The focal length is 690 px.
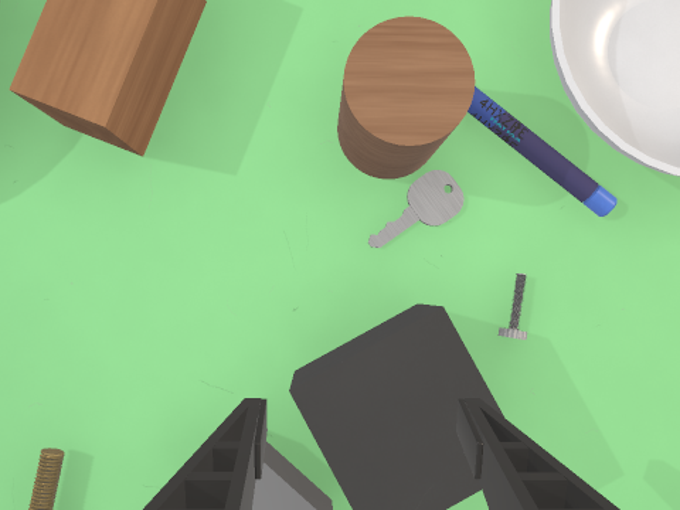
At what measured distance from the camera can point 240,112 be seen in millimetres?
309

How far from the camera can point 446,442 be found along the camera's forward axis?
242 mm

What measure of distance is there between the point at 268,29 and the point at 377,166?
0.09 meters

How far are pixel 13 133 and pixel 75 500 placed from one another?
166mm

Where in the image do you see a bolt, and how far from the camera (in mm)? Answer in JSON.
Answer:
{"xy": [516, 310], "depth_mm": 300}

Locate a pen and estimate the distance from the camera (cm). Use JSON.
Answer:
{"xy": [541, 155], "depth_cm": 30.2}

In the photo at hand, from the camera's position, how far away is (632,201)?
0.31m

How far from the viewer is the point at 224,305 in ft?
1.00

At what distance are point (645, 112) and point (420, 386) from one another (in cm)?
16.8

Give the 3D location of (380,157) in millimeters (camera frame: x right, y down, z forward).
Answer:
(16, -38, 266)

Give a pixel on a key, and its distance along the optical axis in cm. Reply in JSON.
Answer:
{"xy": [424, 206], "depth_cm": 30.6}

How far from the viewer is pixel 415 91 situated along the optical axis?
24.0 centimetres

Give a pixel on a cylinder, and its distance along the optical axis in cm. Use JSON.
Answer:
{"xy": [403, 95], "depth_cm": 24.0}

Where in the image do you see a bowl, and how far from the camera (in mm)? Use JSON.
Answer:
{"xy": [672, 81], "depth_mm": 312}

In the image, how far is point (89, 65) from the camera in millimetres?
251

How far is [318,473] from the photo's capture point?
0.30m

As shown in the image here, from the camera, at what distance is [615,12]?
0.31m

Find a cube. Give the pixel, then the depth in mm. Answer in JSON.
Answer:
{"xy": [394, 412], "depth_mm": 242}

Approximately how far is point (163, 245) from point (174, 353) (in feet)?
0.16

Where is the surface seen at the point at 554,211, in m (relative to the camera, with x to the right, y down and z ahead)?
(0.096, -0.019, 0.311)
